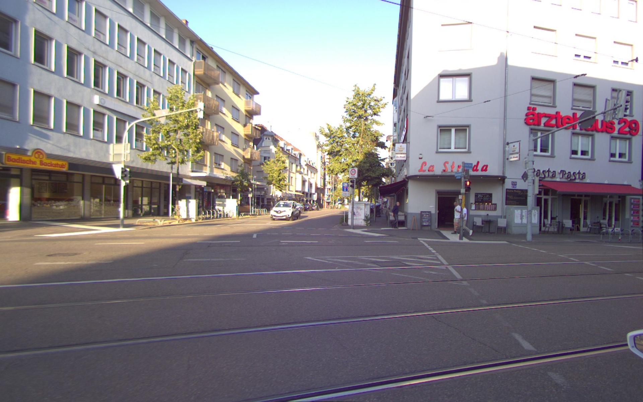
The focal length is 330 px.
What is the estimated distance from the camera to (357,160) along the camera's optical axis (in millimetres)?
23113

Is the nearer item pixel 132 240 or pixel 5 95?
pixel 132 240

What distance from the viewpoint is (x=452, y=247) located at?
11702 mm

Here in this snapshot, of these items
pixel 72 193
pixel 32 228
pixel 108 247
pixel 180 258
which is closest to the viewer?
pixel 180 258

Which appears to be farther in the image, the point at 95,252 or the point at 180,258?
the point at 95,252

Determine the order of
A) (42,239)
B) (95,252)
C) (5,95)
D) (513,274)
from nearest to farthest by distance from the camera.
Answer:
1. (513,274)
2. (95,252)
3. (42,239)
4. (5,95)

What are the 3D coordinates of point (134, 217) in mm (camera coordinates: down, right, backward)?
(936, -13107, -22844)

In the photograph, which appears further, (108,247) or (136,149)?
(136,149)

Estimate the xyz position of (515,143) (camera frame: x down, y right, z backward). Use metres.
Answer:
(-3.41, 11.32, -19.53)

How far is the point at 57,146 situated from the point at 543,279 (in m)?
23.3

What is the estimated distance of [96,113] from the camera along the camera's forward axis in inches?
841

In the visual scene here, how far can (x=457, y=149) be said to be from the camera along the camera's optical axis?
20.5 meters

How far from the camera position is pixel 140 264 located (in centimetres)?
722

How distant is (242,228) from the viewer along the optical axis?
56.0 feet

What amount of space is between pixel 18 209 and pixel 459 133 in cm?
2500

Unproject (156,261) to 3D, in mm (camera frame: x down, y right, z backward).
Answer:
(1277, -3834, -7570)

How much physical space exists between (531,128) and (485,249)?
1405 centimetres

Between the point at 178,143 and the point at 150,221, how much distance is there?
17.8ft

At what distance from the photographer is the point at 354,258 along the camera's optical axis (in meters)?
8.67

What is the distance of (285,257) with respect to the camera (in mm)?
8498

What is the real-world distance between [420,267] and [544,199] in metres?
18.3

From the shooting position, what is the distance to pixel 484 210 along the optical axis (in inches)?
801

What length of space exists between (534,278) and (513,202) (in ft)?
51.5
